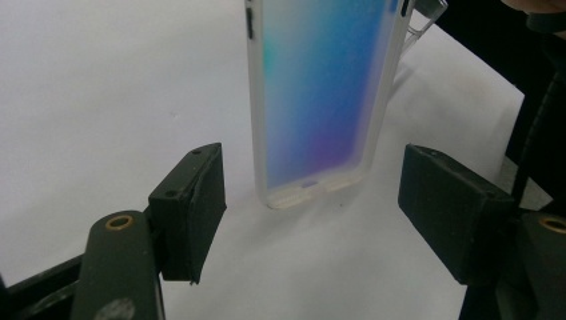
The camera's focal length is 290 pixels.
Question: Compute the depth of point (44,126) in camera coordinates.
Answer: 6.9 in

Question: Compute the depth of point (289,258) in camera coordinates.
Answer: 7.3 in

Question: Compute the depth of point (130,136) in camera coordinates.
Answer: 7.5 in

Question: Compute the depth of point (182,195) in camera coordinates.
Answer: 2.8 in

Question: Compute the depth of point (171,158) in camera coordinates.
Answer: 7.6 in

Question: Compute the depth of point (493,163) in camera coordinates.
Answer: 12.2 in

